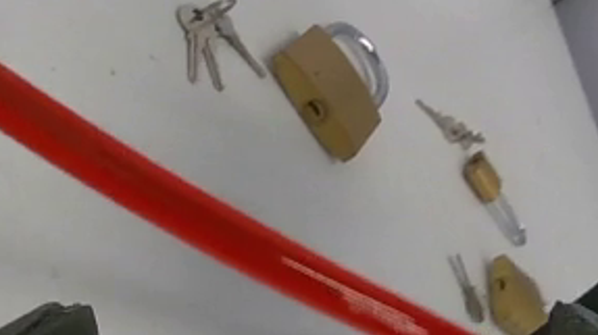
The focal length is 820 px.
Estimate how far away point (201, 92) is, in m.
0.373
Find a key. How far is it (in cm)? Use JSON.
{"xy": [474, 306], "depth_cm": 49.3}
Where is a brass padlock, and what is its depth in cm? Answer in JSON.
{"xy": [336, 98], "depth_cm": 42.9}
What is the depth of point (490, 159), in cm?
60.4
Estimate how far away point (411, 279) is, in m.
0.453
